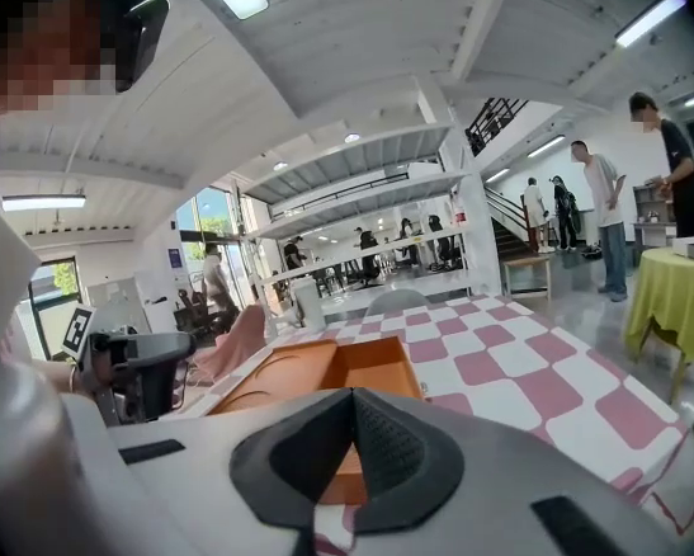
Q: What's the camera's distance to the surface at (451, 321)?
A: About 0.44 m.
Q: What is the depth value of the surface at (510, 333)?
A: About 0.30 m.
Q: What's the depth to the surface at (269, 207)?
A: About 2.16 m.
Q: closer to camera: the surface at (265, 273) or the surface at (390, 199)?
A: The surface at (390, 199).
Q: Along the viewing direction, how far away is the surface at (457, 197)?
A: About 1.51 m.
Q: How far is the surface at (510, 333) away from the surface at (226, 345)?
A: About 1.79 m.
Q: Work out how far the surface at (226, 345) is from the camera's viewpoint.
A: About 1.40 m.
Q: How far off is the surface at (451, 321) from the surface at (269, 207)?
A: About 2.29 m.
